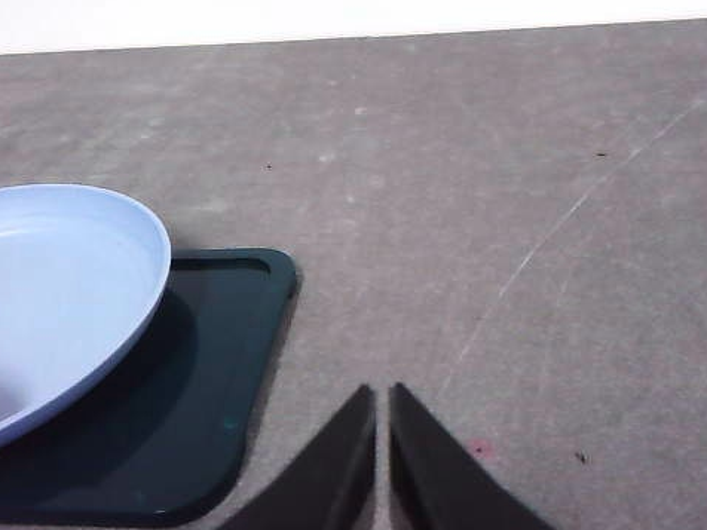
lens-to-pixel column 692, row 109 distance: 482 mm
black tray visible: Yes
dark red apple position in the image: Not in view
